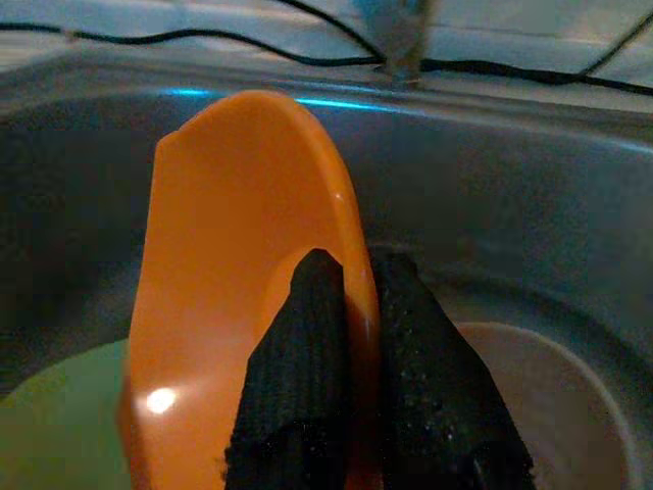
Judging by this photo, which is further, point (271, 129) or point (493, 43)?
point (493, 43)

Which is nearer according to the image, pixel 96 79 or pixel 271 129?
pixel 271 129

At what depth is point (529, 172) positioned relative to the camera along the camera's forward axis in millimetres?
290

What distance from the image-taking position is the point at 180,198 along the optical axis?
0.19 m

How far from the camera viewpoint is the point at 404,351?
2.53 inches

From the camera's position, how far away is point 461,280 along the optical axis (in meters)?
0.34

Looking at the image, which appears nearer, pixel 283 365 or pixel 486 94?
pixel 283 365

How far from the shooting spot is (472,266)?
33.8cm

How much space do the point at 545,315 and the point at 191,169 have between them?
0.29m

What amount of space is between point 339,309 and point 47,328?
0.30 m

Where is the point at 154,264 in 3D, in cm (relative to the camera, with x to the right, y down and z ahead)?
(-8.9, 1.3, 21.1)

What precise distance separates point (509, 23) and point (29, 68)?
375mm

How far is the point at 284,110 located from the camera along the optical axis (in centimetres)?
11.3

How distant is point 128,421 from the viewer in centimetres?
21.0

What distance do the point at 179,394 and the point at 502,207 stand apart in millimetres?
252

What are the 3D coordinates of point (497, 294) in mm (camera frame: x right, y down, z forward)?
(142, 45, 338)

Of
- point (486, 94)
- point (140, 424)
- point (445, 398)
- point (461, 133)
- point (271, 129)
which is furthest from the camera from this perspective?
point (486, 94)

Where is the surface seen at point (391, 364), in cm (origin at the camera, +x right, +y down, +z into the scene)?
(1.0, 2.0, 6.5)

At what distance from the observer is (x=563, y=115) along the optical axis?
291mm

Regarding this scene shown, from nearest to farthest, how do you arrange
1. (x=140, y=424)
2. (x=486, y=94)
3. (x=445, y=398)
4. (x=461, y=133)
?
1. (x=445, y=398)
2. (x=140, y=424)
3. (x=461, y=133)
4. (x=486, y=94)

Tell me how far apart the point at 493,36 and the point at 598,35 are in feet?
0.26

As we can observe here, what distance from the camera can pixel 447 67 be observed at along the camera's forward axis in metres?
0.34

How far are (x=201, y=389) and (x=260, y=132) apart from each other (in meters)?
0.13
